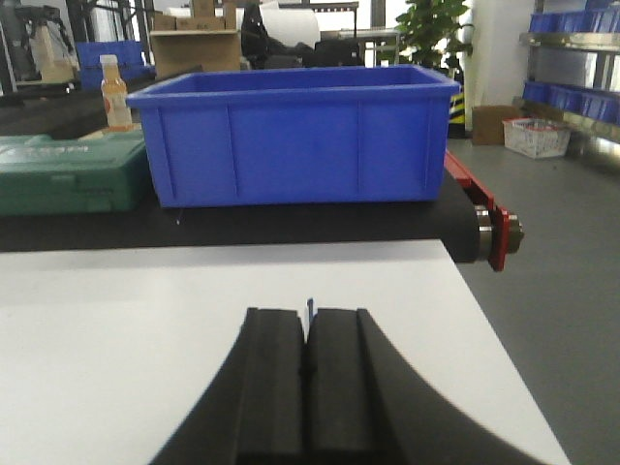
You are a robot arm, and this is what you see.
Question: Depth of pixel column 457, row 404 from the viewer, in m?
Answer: Its depth is about 0.409 metres.

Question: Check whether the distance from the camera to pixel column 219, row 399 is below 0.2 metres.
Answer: Yes.

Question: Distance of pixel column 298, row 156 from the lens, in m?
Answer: 0.711 metres, roughly.

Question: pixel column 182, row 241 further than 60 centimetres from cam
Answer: Yes.

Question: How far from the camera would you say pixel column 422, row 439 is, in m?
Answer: Pixel column 422, row 439 sits about 0.071 metres away.

